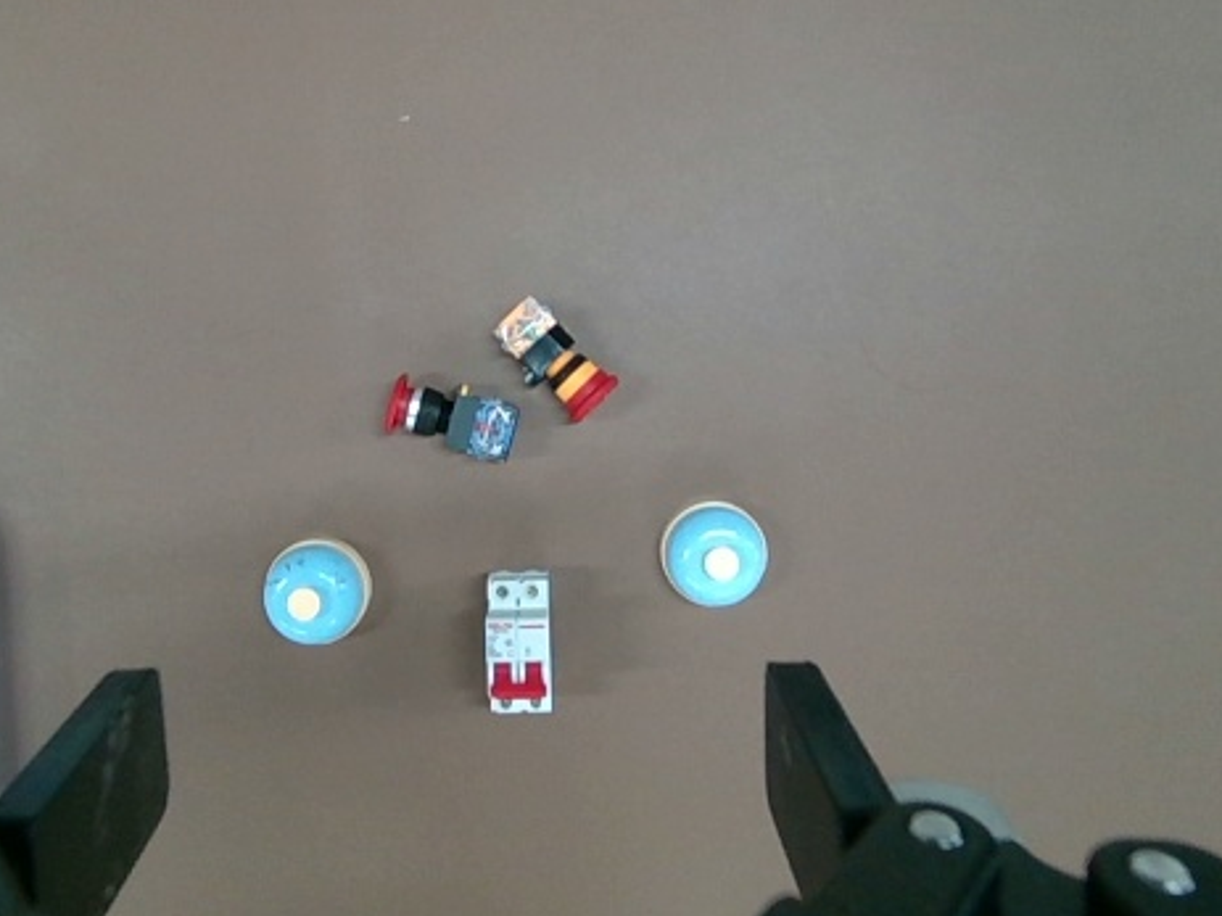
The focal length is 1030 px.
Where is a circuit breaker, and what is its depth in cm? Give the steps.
Pixel: (518, 642)
Endpoints: (518, 574), (518, 714)
Span in the image = 714 - 574 = 140 px
Physical span ≈ 7.7 cm
Depth = focal length · physical span / span in the image = 1030 · 7.7 / 140 = 56.6 cm
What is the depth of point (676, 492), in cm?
63.5
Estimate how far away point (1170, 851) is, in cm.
9.7
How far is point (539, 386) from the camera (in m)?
0.641
